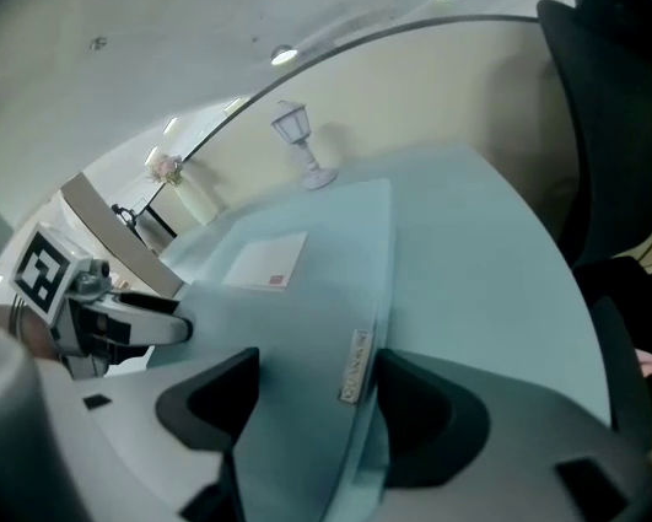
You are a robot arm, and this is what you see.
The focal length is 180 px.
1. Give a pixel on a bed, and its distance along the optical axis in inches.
No bed in this image.
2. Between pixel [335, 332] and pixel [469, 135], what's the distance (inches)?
20.0 inches.
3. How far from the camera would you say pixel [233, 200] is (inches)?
25.0 inches.
